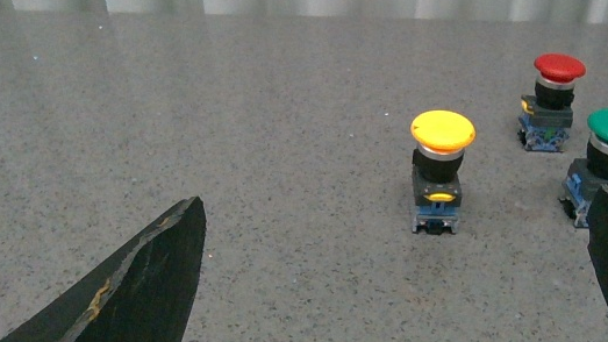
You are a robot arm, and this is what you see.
Q: does the gripper's pointing line pass within 5 centimeters of the yellow cap @ 443,132
True or false?
A: false
Q: By how much should the gripper move forward to bring its tips level with the yellow cap @ 443,132? Reply in plain English.
A: Only counting the approach direction, the yellow cap @ 443,132 is forward of the fingertip plane by 16.0 centimeters.
